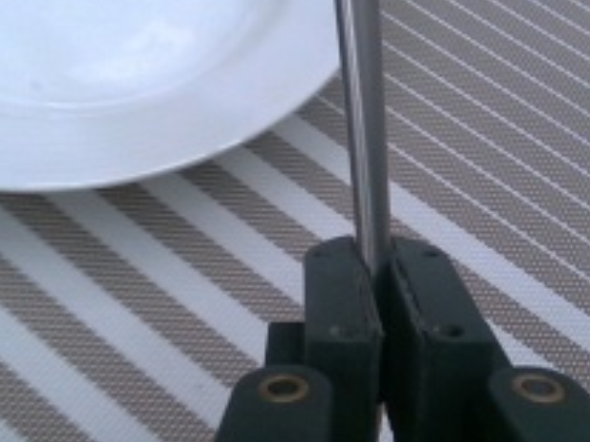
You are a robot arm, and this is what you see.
| nearest pick (the spot at pixel (x=582, y=360), the spot at pixel (x=428, y=135)) | the spot at pixel (x=582, y=360) |
| dist the spot at pixel (x=577, y=272) to the spot at pixel (x=488, y=295) | 3 cm |
| the spot at pixel (x=488, y=295) distance from lens | 20 cm |
| farther target (the spot at pixel (x=494, y=138), the spot at pixel (x=243, y=269)) | the spot at pixel (x=494, y=138) |
| the spot at pixel (x=577, y=272) depth from viewpoint | 21 cm |
| measured depth of the spot at pixel (x=525, y=238) | 21 cm |
| Euclidean distance the spot at pixel (x=525, y=238) to the spot at pixel (x=428, y=135) | 5 cm |
